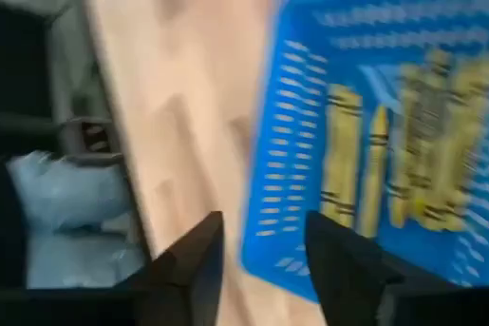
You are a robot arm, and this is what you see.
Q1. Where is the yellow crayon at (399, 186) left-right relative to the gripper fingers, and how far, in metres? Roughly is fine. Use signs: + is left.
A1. -0.08

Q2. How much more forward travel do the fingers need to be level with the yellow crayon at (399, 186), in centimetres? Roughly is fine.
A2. 7

